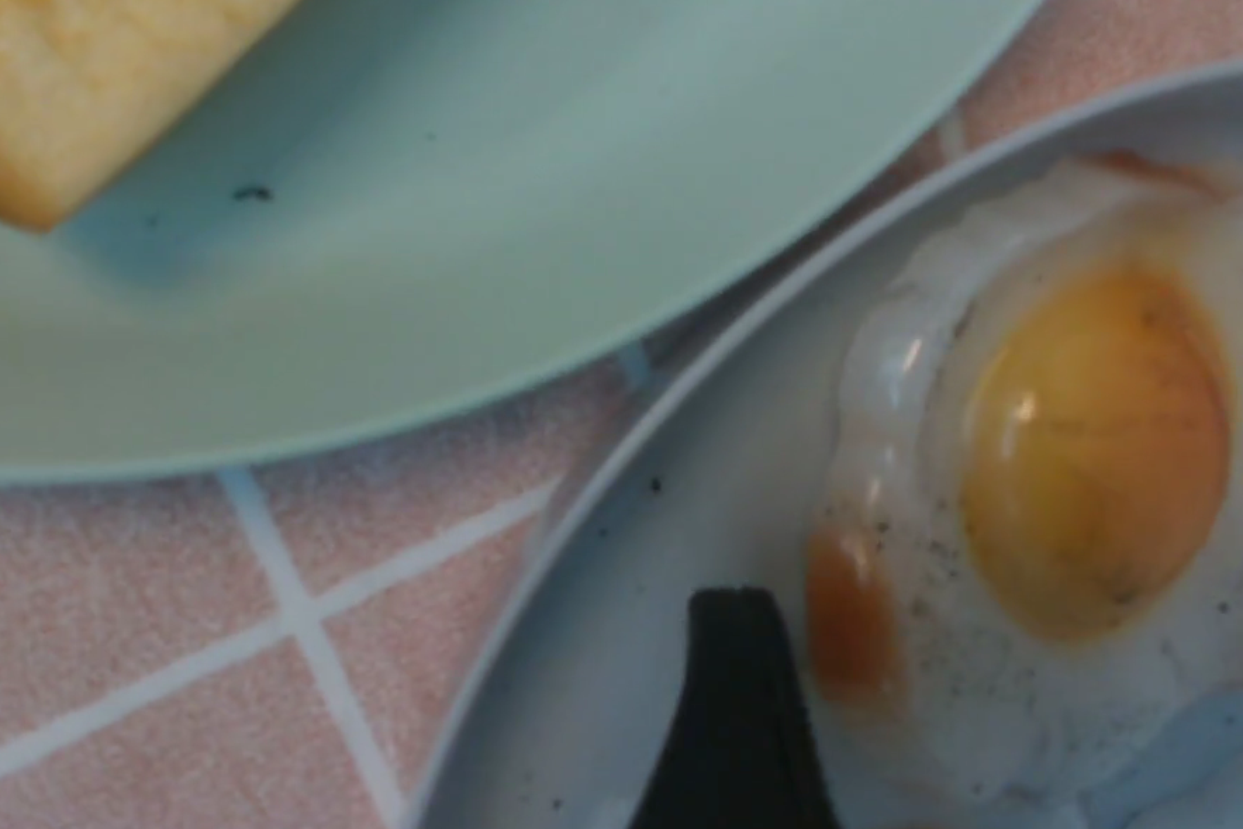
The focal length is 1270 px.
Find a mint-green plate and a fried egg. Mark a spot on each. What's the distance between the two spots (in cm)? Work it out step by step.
Mint-green plate: pixel (638, 40), depth ≈ 11.9 cm
Fried egg: pixel (1119, 413), depth ≈ 13.1 cm
Gap across the image ≈ 6.1 cm
Depth gap = 13.1 - 11.9 = 1.2 cm
Straight-line distance = √(gap across the image² + depth gap²) = √(6.1² + 1.2²) = 6.2 cm
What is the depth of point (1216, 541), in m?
0.141
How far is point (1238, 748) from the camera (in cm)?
15.3
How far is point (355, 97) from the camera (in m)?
0.112
